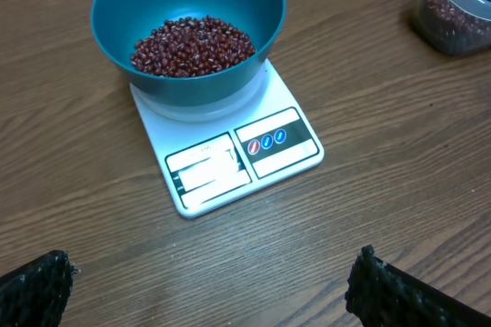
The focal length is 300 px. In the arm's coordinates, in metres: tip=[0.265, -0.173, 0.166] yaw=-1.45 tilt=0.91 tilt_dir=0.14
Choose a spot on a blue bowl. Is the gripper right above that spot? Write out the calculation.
Blue bowl: pixel (125, 19)
Going straight down, the gripper lands at: (220, 293)
Error right in the image ~ -0.093 m
Error up in the image ~ 0.243 m
Image right, in the arm's axes = (cos(yaw), sin(yaw)) = (cos(-1.45), sin(-1.45)) = (0.121, -0.993)
Image up, in the arm's axes = (-sin(yaw), cos(yaw)) = (0.993, 0.121)
Move = error right * image right + error up * image up = -0.093 * (0.121, -0.993) + 0.243 * (0.993, 0.121) = (0.230, 0.122) m
Target = tip + move = (0.265, -0.173) + (0.230, 0.122) = (0.495, -0.051) m
Distance to move = sqrt(0.230**2 + 0.122**2) = 0.260 m
Lined up (within 0.02 m)? 0.260 >= 0.02, so no
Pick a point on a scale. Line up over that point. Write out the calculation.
Scale: pixel (234, 143)
Going straight down, the gripper lands at: (220, 293)
Error right in the image ~ 0.013 m
Error up in the image ~ 0.133 m
Image right, in the arm's axes = (cos(yaw), sin(yaw)) = (cos(-1.45), sin(-1.45)) = (0.121, -0.993)
Image up, in the arm's axes = (-sin(yaw), cos(yaw)) = (0.993, 0.121)
Move = error right * image right + error up * image up = 0.013 * (0.121, -0.993) + 0.133 * (0.993, 0.121) = (0.134, 0.003) m
Target = tip + move = (0.265, -0.173) + (0.134, 0.003) = (0.399, -0.170) m
Distance to move = sqrt(0.134**2 + 0.003**2) = 0.134 m
Lined up before moving (within 0.02 m)? 0.134 >= 0.02, so no
